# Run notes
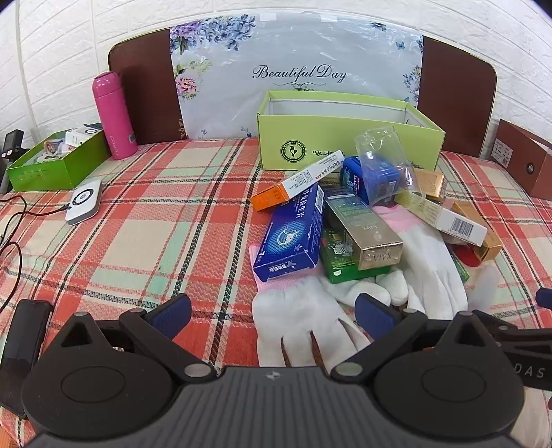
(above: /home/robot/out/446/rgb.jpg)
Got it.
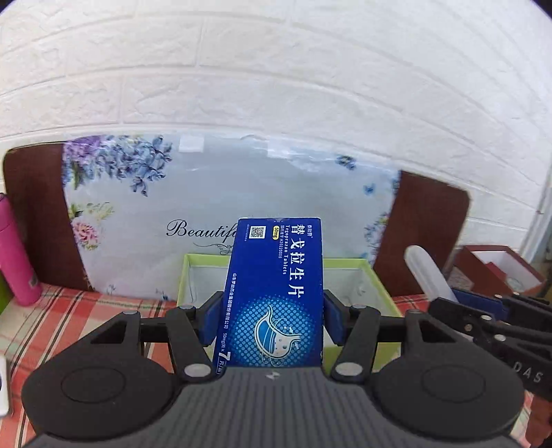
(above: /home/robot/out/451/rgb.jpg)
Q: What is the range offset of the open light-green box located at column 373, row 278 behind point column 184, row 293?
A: ~7.7cm
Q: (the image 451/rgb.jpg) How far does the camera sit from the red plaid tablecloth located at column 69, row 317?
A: ~29.8cm
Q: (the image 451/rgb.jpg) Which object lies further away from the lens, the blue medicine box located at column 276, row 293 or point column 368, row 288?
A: point column 368, row 288
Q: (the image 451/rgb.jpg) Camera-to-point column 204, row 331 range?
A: ~10.0cm
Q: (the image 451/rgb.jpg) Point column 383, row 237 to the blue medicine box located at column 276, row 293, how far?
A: ~32.4cm
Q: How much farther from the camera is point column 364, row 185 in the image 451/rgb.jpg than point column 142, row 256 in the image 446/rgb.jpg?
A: 8.2cm
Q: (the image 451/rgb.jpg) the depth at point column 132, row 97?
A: ~26.1cm
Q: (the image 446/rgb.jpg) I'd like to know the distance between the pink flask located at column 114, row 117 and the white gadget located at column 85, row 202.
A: ~21.9cm
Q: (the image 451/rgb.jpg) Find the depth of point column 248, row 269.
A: ~14.0cm
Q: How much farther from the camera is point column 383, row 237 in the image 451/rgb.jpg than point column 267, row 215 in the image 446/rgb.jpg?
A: 8.7cm
